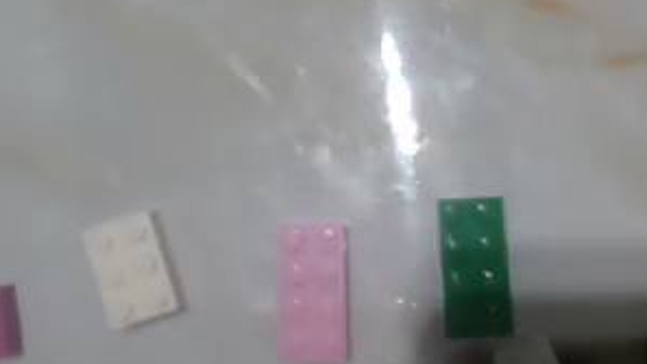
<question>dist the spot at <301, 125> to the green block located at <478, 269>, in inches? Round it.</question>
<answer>2</answer>
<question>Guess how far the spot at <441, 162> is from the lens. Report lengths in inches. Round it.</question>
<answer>9</answer>
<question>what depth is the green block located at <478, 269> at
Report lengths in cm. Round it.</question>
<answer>23</answer>
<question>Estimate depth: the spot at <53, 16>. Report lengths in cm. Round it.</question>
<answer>25</answer>
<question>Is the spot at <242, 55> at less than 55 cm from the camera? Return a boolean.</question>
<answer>true</answer>
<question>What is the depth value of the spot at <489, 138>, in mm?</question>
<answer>239</answer>
